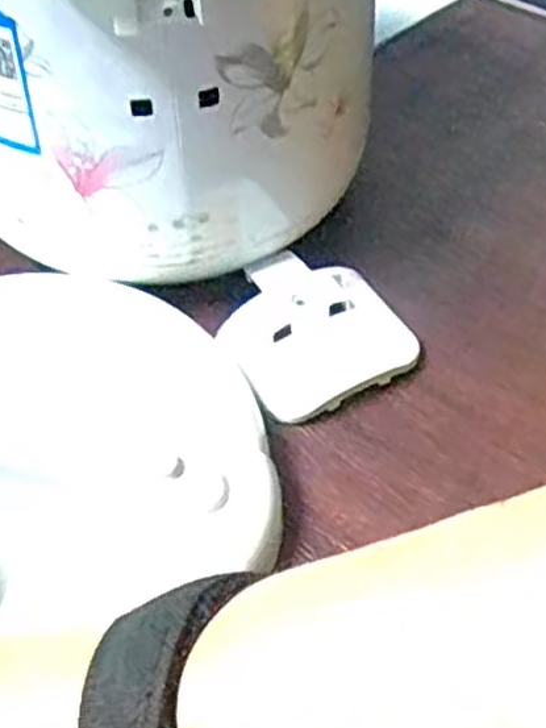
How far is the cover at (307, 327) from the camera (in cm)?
41.2
